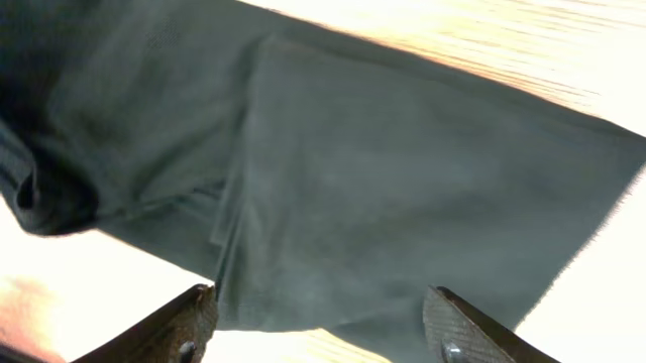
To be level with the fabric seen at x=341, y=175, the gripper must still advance 90 millimetres.
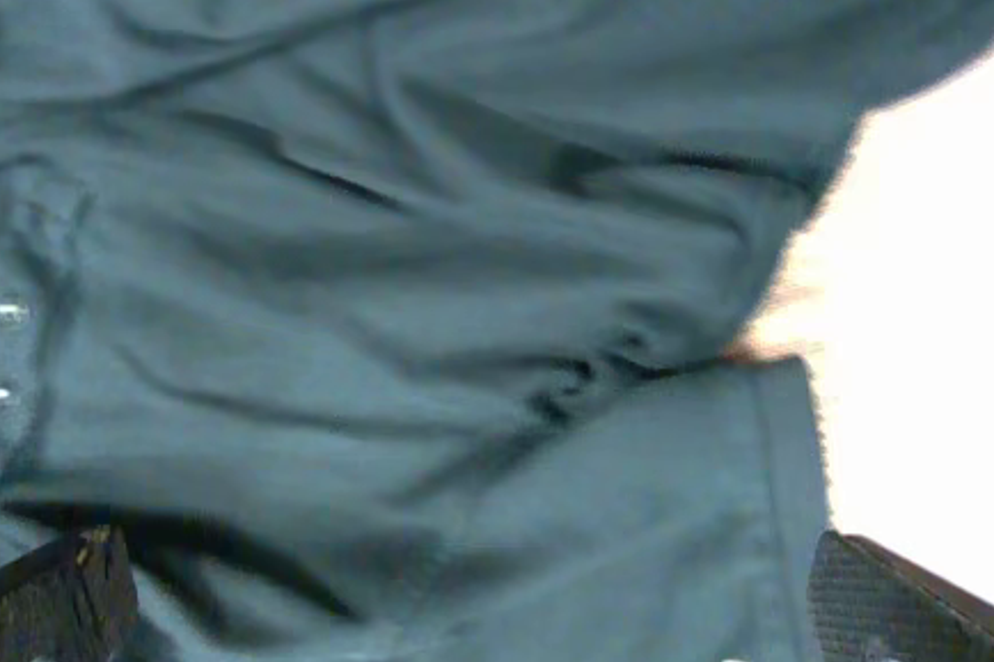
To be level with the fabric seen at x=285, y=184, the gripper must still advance 154 millimetres.
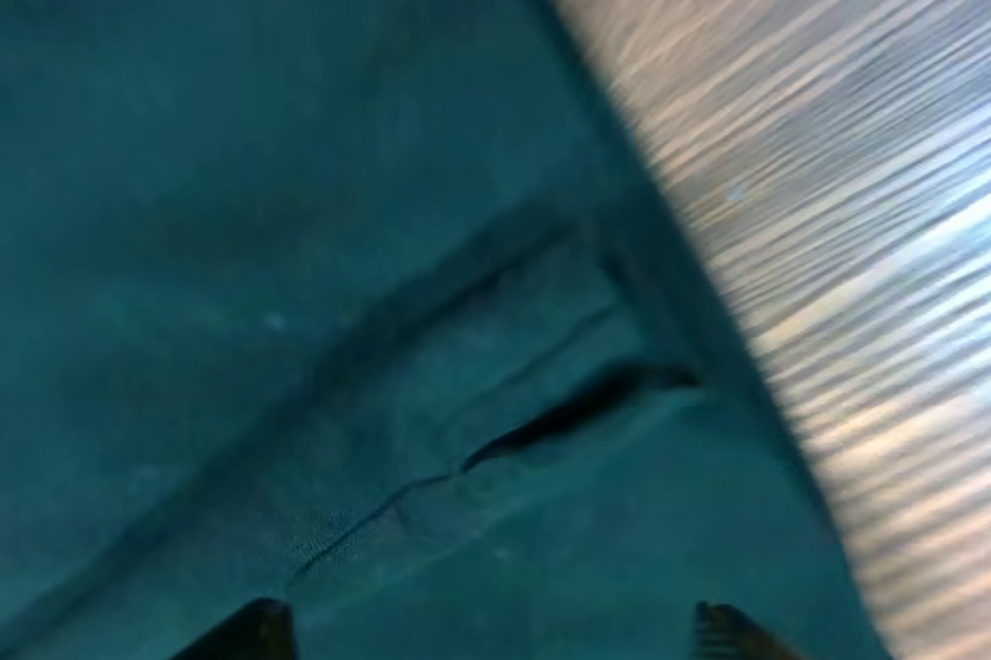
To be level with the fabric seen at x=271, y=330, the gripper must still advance 73 millimetres.
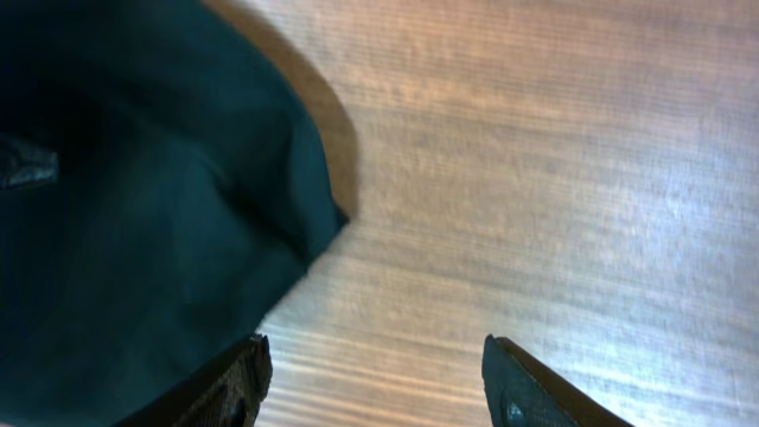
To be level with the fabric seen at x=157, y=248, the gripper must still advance 116 millimetres.
